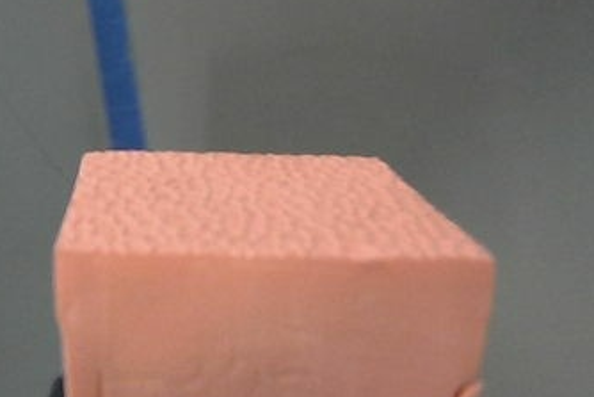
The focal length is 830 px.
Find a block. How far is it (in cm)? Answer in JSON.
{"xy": [272, 317], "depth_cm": 11.5}
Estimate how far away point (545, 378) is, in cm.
23.2
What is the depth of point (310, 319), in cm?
11.6
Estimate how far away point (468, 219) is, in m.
0.229
